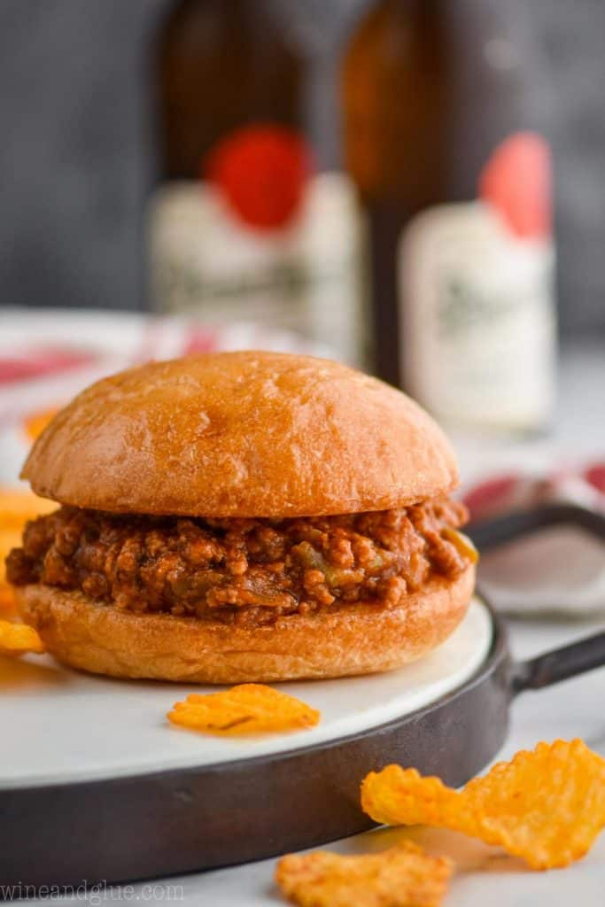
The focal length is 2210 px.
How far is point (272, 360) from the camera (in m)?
0.522
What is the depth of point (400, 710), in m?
0.488
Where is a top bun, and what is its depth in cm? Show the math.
Location: (239, 443)
Edges: (36, 443), (446, 443)
Size in pixels = 446 - 36 = 410 px
Real size ≈ 9.2 cm
Distance = focal length × real size / size in pixels = 2210 × 9.2 / 410 = 49.6 cm
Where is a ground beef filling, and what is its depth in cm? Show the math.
Location: (243, 560)
Edges: (7, 563), (471, 556)
Size in pixels = √((471 - 7)² + (563 - 556)²) = 464 px
Real size ≈ 10.5 cm
Distance = focal length × real size / size in pixels = 2210 × 10.5 / 464 = 50.0 cm
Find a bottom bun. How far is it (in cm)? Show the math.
Location: (244, 646)
Edges: (42, 639), (452, 631)
Size in pixels = √((452 - 42)² + (639 - 631)²) = 410 px
Real size ≈ 9.2 cm
Distance = focal length × real size / size in pixels = 2210 × 9.2 / 410 = 49.6 cm
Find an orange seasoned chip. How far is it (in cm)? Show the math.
Location: (244, 710)
Edges: (167, 714), (318, 712)
Size in pixels = √((318 - 167)² + (714 - 712)²) = 151 px
Real size ≈ 3.2 cm
Distance = focal length × real size / size in pixels = 2210 × 3.2 / 151 = 46.8 cm
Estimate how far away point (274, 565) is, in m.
0.498
